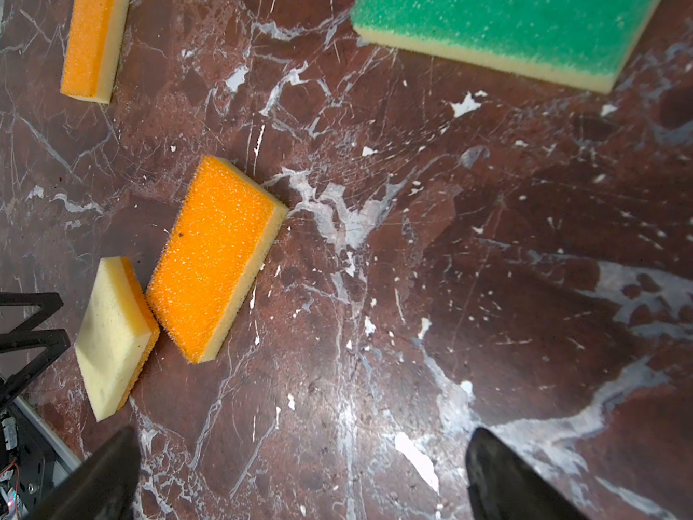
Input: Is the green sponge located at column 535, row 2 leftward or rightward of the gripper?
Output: Right.
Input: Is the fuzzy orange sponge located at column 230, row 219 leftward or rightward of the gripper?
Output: Left.
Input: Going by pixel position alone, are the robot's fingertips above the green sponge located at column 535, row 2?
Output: No.
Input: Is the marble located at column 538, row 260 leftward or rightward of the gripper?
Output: Right.
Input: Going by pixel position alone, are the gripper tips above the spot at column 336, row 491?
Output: Yes.
